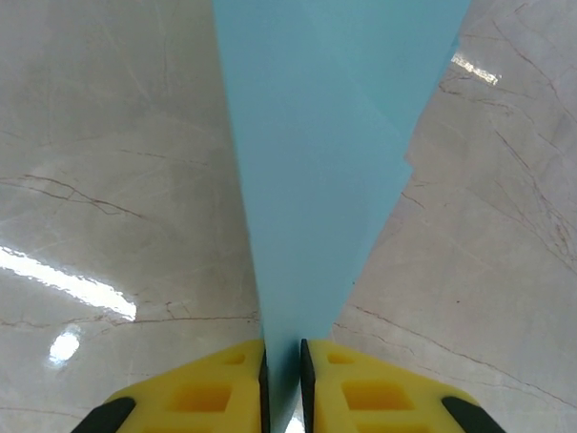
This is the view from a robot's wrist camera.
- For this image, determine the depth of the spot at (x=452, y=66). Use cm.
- 11.5 cm
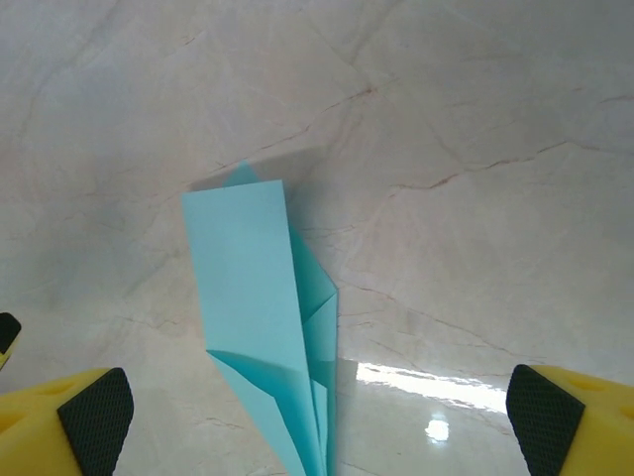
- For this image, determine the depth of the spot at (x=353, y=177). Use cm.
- 18.5 cm
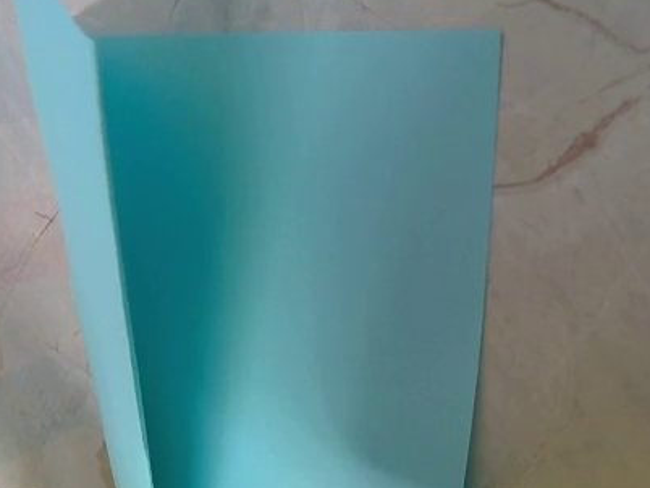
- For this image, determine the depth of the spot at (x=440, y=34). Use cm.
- 7.3 cm
